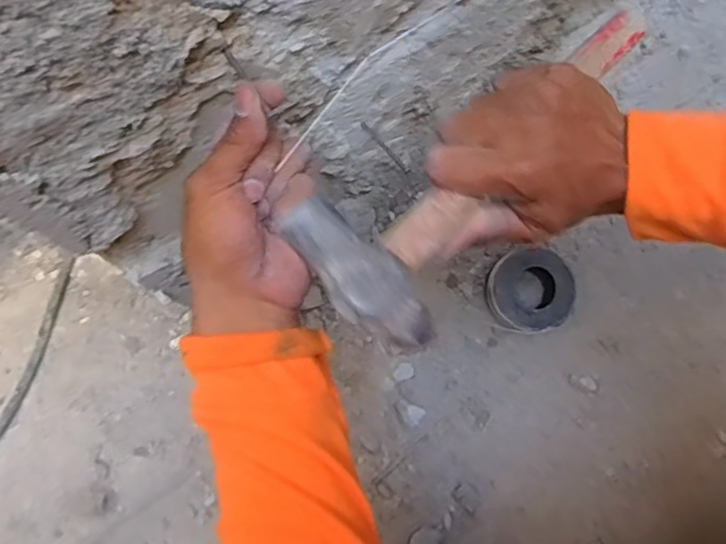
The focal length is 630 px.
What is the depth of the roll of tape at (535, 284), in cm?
66.1
